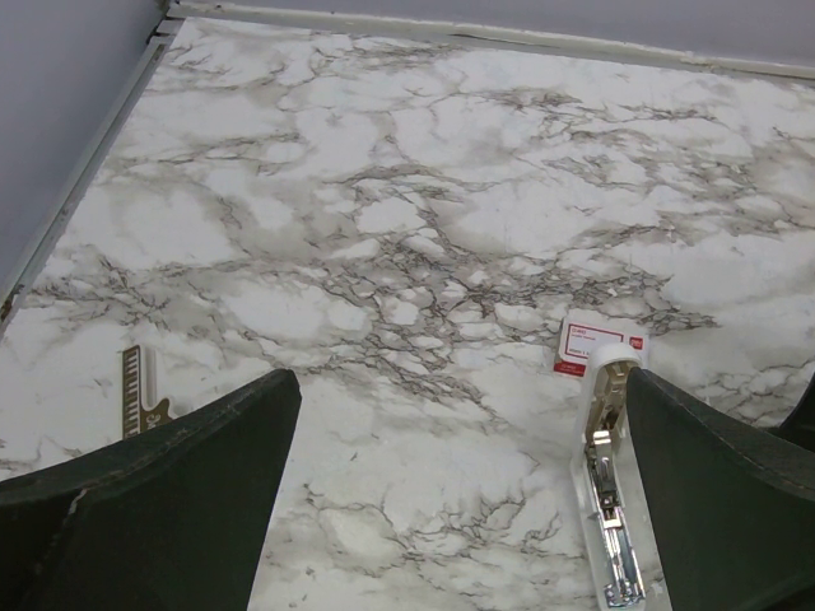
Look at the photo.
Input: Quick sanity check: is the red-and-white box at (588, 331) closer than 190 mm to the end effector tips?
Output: no
